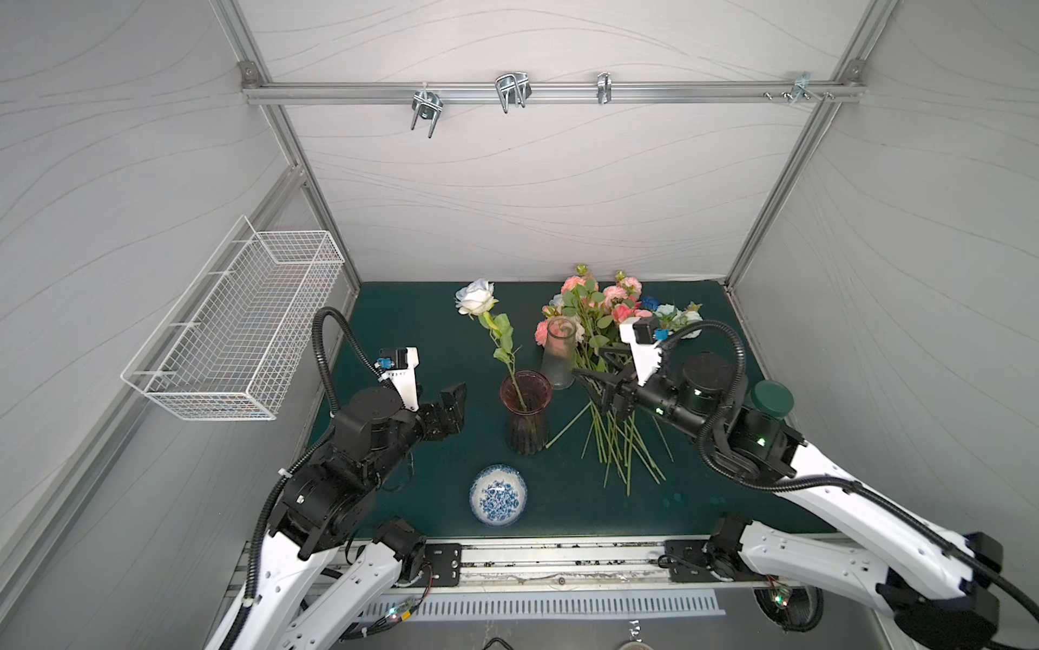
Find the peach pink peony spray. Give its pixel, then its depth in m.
(547, 311), 1.075 m
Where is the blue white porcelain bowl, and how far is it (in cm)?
(499, 493), 83.3 cm
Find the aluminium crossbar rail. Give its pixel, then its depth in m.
(252, 92), 0.792 m
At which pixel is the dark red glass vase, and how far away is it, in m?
(526, 393), 0.809 m
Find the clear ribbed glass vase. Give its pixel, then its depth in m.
(558, 361), 0.971 m
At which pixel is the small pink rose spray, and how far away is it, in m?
(580, 292), 1.108 m
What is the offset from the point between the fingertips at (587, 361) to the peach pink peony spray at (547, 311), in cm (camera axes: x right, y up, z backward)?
-4.6, 8.8, -43.4
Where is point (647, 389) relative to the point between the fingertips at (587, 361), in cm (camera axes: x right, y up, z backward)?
7.3, -3.2, 8.3
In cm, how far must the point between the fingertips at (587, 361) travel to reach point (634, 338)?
11.5
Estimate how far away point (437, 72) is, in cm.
81.5
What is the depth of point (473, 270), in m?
1.213
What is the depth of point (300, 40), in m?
0.778
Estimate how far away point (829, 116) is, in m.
0.872
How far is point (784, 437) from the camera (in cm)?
48.5
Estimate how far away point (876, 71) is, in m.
0.774
